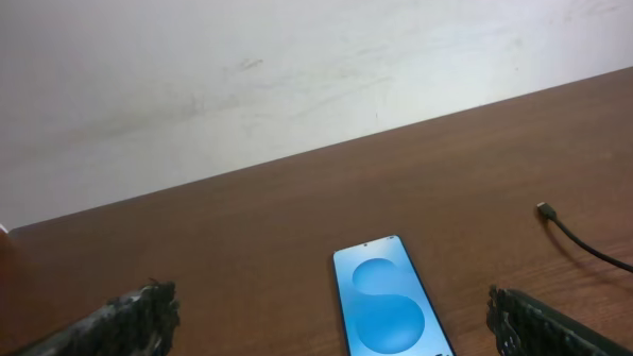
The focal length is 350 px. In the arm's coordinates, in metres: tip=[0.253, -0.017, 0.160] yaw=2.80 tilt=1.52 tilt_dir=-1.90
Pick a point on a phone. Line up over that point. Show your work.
Phone: at (391, 309)
Spot straight below the gripper: below the picture
Error right in the picture: about 0.006 m
Error up in the picture: about 0.137 m
Picture right, in the arm's axes = (cos(yaw), sin(yaw)) = (cos(2.80), sin(2.80)) = (-0.942, 0.335)
Picture up, in the arm's axes = (-sin(yaw), cos(yaw)) = (-0.335, -0.942)
Move = error right * picture right + error up * picture up = 0.006 * (-0.942, 0.335) + 0.137 * (-0.335, -0.942) = (-0.052, -0.127) m
Target = tip + move = (0.253, -0.017) + (-0.052, -0.127) = (0.201, -0.144) m
Distance to move = sqrt((-0.052)^2 + (-0.127)^2) = 0.137 m
Lined up before the move (within 0.02 m)? 0.137 >= 0.02, so no
